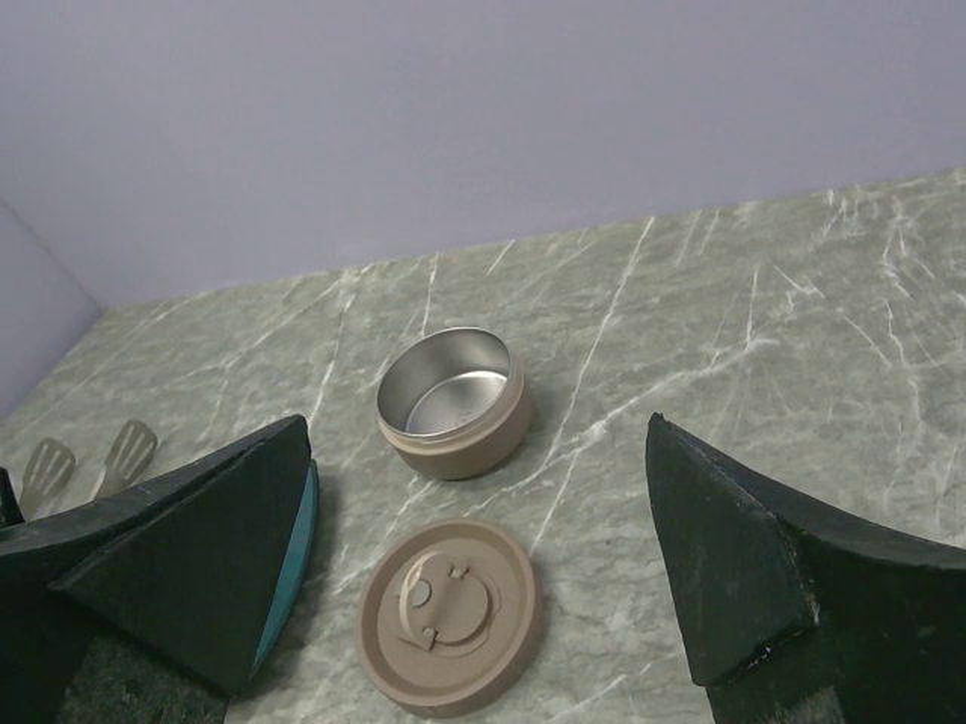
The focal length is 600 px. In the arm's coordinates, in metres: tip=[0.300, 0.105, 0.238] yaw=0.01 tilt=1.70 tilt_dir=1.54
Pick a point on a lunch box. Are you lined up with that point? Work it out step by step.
Lunch box: pixel (450, 404)
Going straight down, the gripper lands at: (634, 718)
Offset right in the image ≈ -0.110 m
Offset up in the image ≈ 0.235 m
Image right, in the arm's axes = (cos(yaw), sin(yaw)) = (cos(0.01), sin(0.01)) = (1.000, 0.010)
Image up, in the arm's axes = (-sin(yaw), cos(yaw)) = (-0.010, 1.000)
Move = offset right × image right + offset up × image up = -0.110 × (1.000, 0.010) + 0.235 × (-0.010, 1.000) = (-0.112, 0.234) m
New position = tip + move = (0.300, 0.105) + (-0.112, 0.234) = (0.188, 0.339) m
Length of the move = √((-0.112)² + 0.234²) = 0.259 m
Lined up (within 0.02 m)? 0.259 ≥ 0.02, so no
